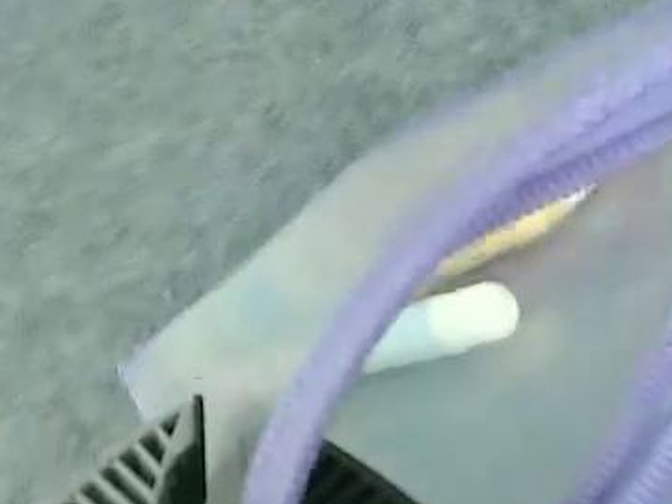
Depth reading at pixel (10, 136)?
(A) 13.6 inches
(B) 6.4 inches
(A)
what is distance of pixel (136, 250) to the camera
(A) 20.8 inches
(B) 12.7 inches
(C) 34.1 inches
(B)
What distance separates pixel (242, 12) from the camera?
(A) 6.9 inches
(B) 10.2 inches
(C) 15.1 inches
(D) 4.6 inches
(C)
